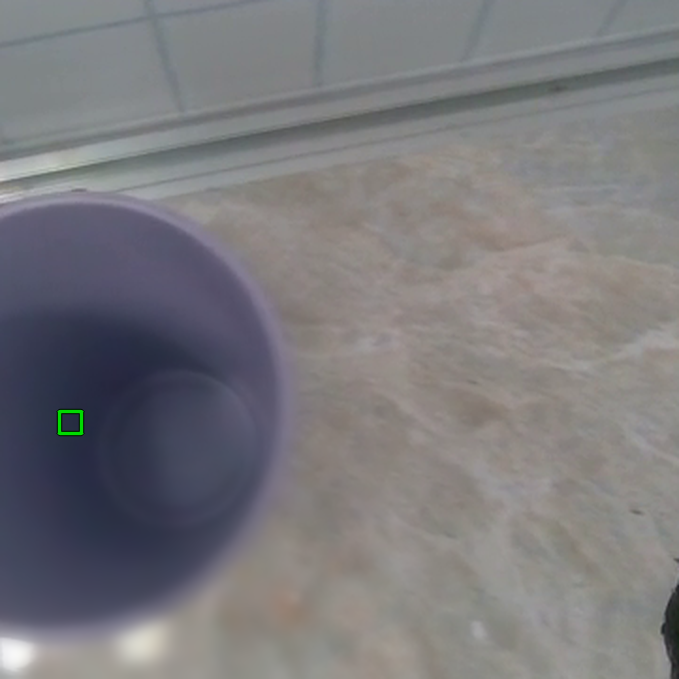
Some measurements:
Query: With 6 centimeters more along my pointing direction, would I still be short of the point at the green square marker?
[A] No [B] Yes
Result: B
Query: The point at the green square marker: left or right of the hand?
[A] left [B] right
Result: A
